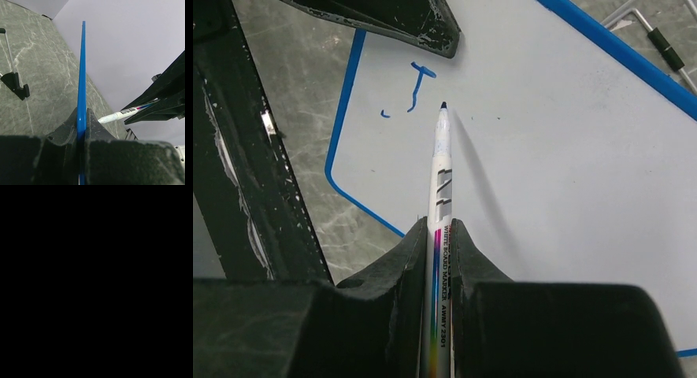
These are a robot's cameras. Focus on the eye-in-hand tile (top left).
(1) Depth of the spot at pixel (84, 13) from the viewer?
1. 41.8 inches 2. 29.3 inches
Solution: 2
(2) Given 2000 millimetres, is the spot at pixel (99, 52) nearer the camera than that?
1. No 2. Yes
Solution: 2
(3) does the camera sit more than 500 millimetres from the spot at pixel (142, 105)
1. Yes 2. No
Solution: 2
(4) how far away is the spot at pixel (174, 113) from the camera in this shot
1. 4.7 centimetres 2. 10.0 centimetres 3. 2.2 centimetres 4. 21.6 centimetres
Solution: 4
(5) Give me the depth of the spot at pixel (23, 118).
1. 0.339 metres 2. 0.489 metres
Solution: 1
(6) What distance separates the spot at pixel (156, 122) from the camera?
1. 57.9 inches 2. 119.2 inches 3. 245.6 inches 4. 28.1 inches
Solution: 4
